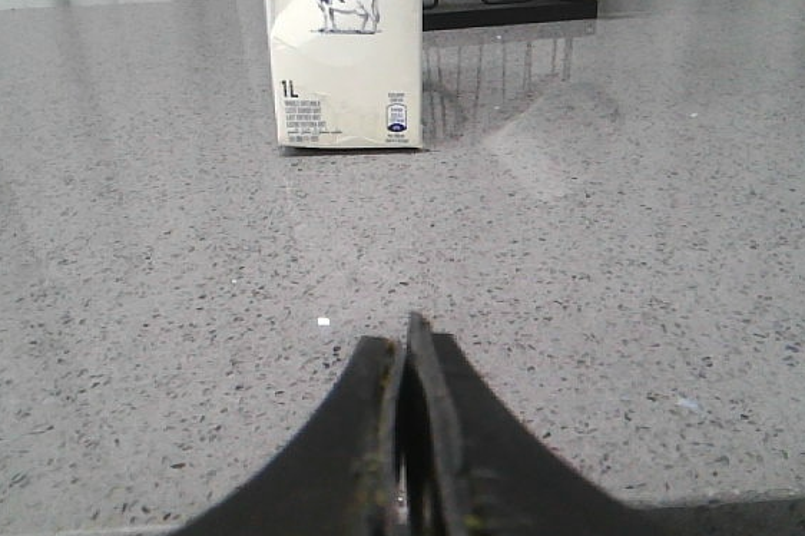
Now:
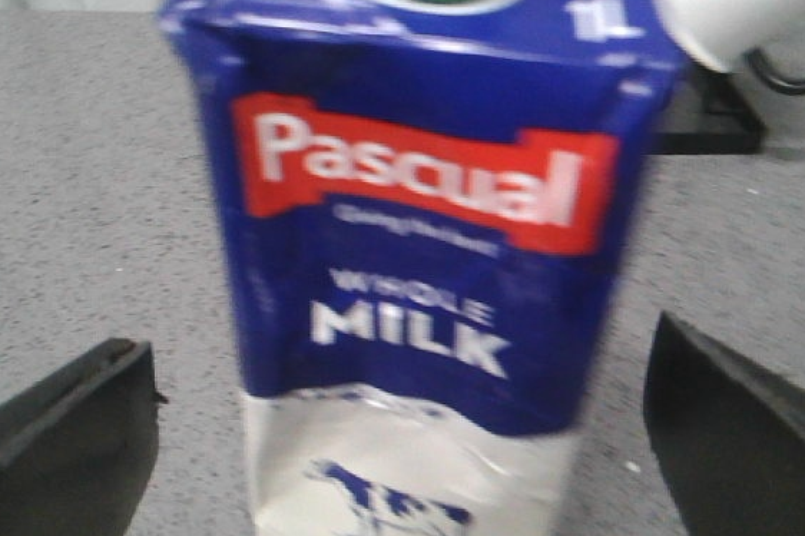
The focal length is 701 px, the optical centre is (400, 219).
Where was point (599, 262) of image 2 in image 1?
out of view
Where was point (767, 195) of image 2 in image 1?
[597, 29]
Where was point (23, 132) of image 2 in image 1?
[87, 44]
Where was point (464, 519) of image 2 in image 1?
out of view
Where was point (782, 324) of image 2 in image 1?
[596, 64]
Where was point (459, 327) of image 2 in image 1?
out of view
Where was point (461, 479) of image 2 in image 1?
out of view
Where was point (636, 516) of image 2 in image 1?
[496, 118]
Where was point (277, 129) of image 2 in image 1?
out of view
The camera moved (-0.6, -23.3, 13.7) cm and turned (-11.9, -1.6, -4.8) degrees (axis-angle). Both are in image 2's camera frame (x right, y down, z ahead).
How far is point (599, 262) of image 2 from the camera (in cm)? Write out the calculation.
Match in image 1: out of view, so can't triangulate
Estimated depth ≈ 11.1 cm
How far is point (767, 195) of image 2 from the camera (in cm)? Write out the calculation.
Match in image 1: (597, 29)
Lens distortion: small
Without the rotation = (597, 29) rotated by (11.9, 1.6, 4.8) degrees = (658, -121)
Shift in y = -121 − 195 = -316 px
Pixels from centre = -121 − 219 = -340 px
Depth = (focal length × move down − pixels from centre × move ahead) / shift = (701 × (-23.3) − (-340) × 13.7) / (-316) = (-16333.3 − (-4658)) / (-316) = -11675.3 / (-316) = 36.9 cm
